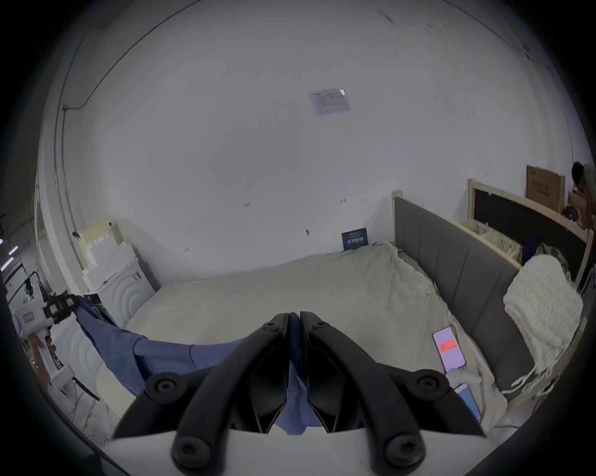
What distance is the spot at pixel (328, 94) from the camera at, in centimeters? Reply in plain English.
I'd say 83.0cm.
what is distance of the spot at pixel (250, 203) to the camera
I need it in centimeters. Reply in plain English.
Its depth is about 111.6cm.
Tell me the distance from the camera to the spot at pixel (419, 269). I need it in centimeters. Reply in plain English.
Around 70.5cm.
Estimate the distance from the camera to the spot at pixel (438, 310). I need it in centimeters. Reply in plain English.
50.0cm from the camera.
Estimate the distance from the camera to the spot at pixel (286, 150). I need it in centimeters. Reply in plain English.
Roughly 98.0cm from the viewpoint.
Which one is deeper in the image, the spot at pixel (273, 346) or the spot at pixel (423, 305)? Reply in plain English.
I think the spot at pixel (423, 305).
In the actual world, the spot at pixel (438, 310) is how far from the spot at pixel (286, 150), in centimeters? Reply in plain English.
Somewhere around 112.0cm.
